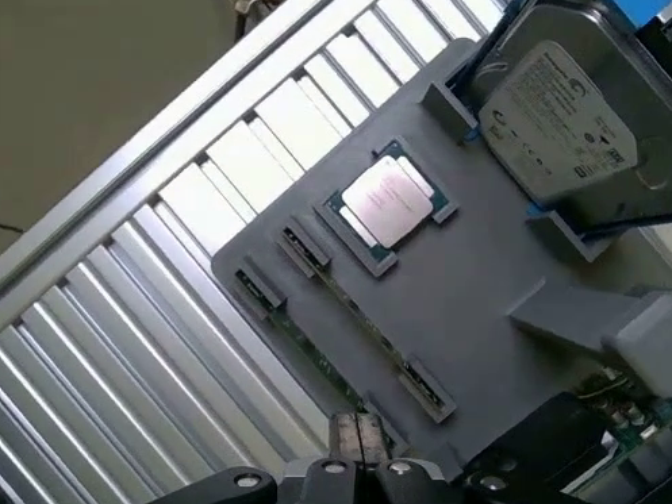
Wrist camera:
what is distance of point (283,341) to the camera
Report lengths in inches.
12.8 in
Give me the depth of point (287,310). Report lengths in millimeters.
321 mm
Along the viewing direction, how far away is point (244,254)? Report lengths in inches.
12.7 in
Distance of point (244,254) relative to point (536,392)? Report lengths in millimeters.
193 mm
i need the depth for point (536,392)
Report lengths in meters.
0.317 m
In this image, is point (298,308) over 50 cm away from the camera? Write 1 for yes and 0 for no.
0
